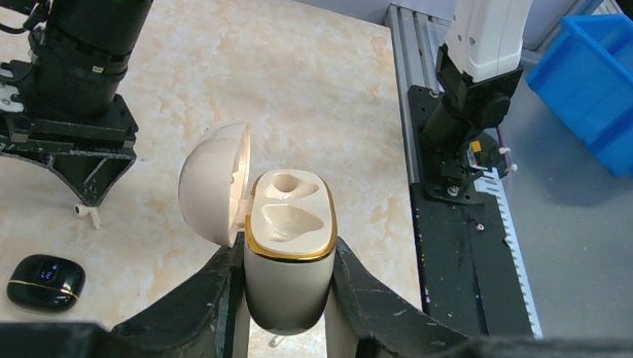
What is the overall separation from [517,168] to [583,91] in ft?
0.577

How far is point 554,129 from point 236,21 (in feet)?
1.666

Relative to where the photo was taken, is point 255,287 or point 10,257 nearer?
point 255,287

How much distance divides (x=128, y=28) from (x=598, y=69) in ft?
2.110

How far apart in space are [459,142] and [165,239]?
36.5 cm

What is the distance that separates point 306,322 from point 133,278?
315mm

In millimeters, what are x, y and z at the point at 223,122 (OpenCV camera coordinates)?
(-109, -65, 517)

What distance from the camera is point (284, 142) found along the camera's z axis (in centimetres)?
52.7

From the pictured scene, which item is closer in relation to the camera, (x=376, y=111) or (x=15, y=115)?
(x=15, y=115)

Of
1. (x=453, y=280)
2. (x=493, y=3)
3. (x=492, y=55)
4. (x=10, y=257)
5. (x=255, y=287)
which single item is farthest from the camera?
(x=453, y=280)

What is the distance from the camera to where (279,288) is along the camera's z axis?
10.3 centimetres

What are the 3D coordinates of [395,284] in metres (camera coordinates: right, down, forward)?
(0.080, 0.108, 0.457)

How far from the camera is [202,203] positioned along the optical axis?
0.371 feet

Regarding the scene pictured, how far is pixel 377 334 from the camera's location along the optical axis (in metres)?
0.072

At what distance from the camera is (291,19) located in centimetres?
68.5

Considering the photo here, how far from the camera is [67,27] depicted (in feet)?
0.878

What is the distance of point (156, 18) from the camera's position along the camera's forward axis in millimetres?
592

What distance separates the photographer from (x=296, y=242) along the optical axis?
0.341 feet

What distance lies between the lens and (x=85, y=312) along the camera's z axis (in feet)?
1.140

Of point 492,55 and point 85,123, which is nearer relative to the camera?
point 85,123

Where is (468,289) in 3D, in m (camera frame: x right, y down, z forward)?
(0.159, 0.117, 0.477)

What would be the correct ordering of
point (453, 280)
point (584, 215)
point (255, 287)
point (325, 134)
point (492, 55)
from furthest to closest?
point (584, 215), point (325, 134), point (453, 280), point (492, 55), point (255, 287)

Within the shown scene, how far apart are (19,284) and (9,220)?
0.252ft
